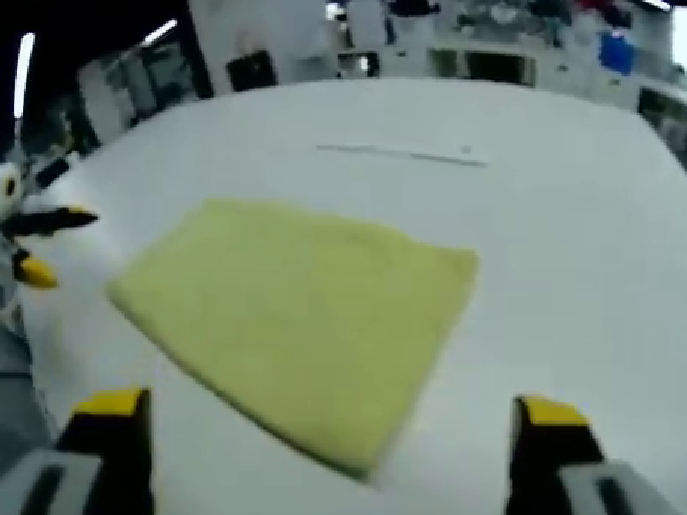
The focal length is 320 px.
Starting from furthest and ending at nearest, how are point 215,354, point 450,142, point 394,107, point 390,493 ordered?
1. point 394,107
2. point 450,142
3. point 215,354
4. point 390,493

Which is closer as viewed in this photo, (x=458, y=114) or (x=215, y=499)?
(x=215, y=499)

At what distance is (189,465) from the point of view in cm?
16.5

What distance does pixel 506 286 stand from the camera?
0.810 feet

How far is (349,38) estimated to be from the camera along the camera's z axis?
220.5 centimetres

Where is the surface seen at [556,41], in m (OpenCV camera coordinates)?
(3.702, -3.599, 3.523)

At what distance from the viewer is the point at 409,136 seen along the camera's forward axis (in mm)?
522

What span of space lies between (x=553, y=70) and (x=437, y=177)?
2043 millimetres

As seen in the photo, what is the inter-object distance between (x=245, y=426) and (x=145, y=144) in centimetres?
114.6

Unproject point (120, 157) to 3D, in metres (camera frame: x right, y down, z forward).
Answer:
(-0.823, -0.367, 0.918)

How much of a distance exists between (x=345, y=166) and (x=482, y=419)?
39.0 centimetres

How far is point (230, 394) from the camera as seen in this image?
0.687 ft

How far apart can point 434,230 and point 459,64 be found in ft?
9.812

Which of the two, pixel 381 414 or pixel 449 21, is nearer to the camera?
pixel 381 414

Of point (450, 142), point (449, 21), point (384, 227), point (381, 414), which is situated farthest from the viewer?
point (449, 21)

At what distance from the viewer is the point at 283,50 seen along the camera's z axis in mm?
2422

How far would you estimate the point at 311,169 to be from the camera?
0.474 meters

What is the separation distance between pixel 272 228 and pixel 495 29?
370.8 cm

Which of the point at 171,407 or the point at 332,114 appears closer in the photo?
the point at 171,407

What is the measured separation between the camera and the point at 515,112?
57.5cm

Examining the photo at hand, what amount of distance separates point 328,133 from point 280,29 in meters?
2.564

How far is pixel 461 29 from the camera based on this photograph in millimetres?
3869

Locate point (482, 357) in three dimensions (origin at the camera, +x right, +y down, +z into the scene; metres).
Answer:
(0.099, 0.071, 0.203)
